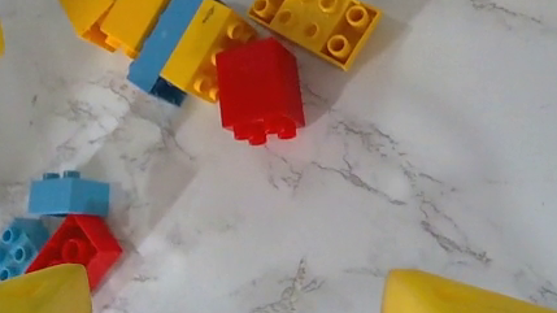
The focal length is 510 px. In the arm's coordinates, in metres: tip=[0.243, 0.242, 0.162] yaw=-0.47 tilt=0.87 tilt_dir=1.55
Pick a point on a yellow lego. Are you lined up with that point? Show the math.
Yellow lego: at (330, 24)
Spot straight below the gripper: (398, 280)
Offset right in the picture ≈ -0.016 m
Offset up in the picture ≈ 0.115 m
Picture right, in the arm's axes = (cos(yaw), sin(yaw)) = (cos(-0.47), sin(-0.47)) = (0.892, -0.453)
Picture up, in the arm's axes = (-sin(yaw), cos(yaw)) = (0.453, 0.892)
Move = offset right × picture right + offset up × picture up = -0.016 × (0.892, -0.453) + 0.115 × (0.453, 0.892) = (0.038, 0.110) m
Goal = tip + move = (0.243, 0.242) + (0.038, 0.110) = (0.281, 0.352) m
Length of the move = √(0.038² + 0.110²) = 0.116 m
Lined up (within 0.02 m)? 0.116 ≥ 0.02, so no
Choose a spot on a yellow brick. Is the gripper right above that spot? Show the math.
Yellow brick: at (143, 0)
Spot straight below the gripper: (398, 280)
Offset right in the picture ≈ -0.118 m
Offset up in the picture ≈ 0.148 m
Picture right, in the arm's axes = (cos(yaw), sin(yaw)) = (cos(-0.47), sin(-0.47)) = (0.892, -0.453)
Picture up, in the arm's axes = (-sin(yaw), cos(yaw)) = (0.453, 0.892)
Move = offset right × picture right + offset up × picture up = -0.118 × (0.892, -0.453) + 0.148 × (0.453, 0.892) = (-0.038, 0.185) m
Goal = tip + move = (0.243, 0.242) + (-0.038, 0.185) = (0.205, 0.427) m
Length of the move = √((-0.038)² + 0.185²) = 0.189 m
Lined up (within 0.02 m)? 0.189 ≥ 0.02, so no
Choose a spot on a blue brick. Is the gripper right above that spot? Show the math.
Blue brick: at (56, 195)
Spot straight below the gripper: (398, 280)
Offset right in the picture ≈ -0.172 m
Offset up in the picture ≈ 0.043 m
Picture right, in the arm's axes = (cos(yaw), sin(yaw)) = (cos(-0.47), sin(-0.47)) = (0.892, -0.453)
Picture up, in the arm's axes = (-sin(yaw), cos(yaw)) = (0.453, 0.892)
Move = offset right × picture right + offset up × picture up = -0.172 × (0.892, -0.453) + 0.043 × (0.453, 0.892) = (-0.134, 0.116) m
Goal = tip + move = (0.243, 0.242) + (-0.134, 0.116) = (0.109, 0.358) m
Length of the move = √((-0.134)² + 0.116²) = 0.177 m
Lined up (within 0.02 m)? 0.177 ≥ 0.02, so no
